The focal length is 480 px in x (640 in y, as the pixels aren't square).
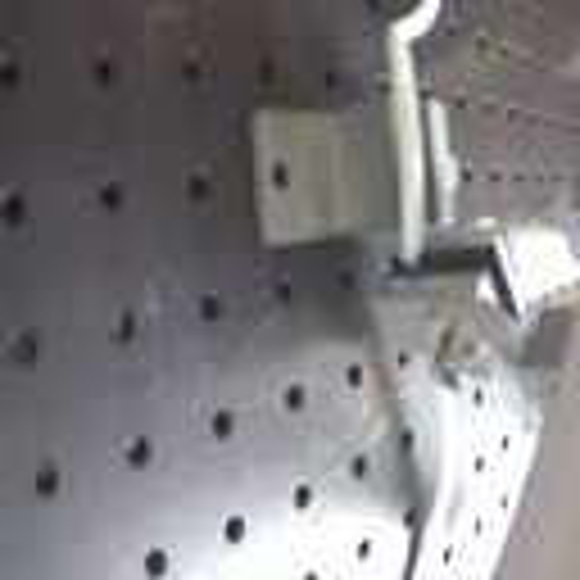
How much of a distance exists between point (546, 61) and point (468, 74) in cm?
9.8

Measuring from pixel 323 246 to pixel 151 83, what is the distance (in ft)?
0.215

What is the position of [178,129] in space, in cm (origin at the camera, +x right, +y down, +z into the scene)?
(-3.1, -3.3, 12.2)

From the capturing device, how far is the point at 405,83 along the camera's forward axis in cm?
12.8

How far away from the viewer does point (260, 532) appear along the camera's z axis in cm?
13.9

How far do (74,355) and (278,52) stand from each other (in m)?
0.089

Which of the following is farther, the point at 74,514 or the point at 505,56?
the point at 505,56

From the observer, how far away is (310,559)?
15.0 cm

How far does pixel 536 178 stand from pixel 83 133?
0.239 metres

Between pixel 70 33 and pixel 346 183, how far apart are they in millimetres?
87

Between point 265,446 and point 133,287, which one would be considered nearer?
point 133,287

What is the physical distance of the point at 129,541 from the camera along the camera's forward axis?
11.5 cm

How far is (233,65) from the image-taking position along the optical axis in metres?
0.131

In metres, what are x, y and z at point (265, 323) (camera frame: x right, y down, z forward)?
(-0.009, 0.007, 0.139)

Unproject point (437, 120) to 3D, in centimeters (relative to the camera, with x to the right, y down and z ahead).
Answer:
(4.4, -4.1, 14.0)

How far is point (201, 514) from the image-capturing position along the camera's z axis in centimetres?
12.7

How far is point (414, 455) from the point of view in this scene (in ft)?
0.589

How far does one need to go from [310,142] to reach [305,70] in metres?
0.019

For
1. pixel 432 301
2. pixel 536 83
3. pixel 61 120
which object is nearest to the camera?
pixel 61 120

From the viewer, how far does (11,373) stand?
0.321 ft

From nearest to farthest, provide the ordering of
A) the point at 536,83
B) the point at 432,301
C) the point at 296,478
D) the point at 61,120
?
1. the point at 61,120
2. the point at 432,301
3. the point at 296,478
4. the point at 536,83

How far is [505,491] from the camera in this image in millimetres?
225

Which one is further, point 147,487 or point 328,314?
point 328,314
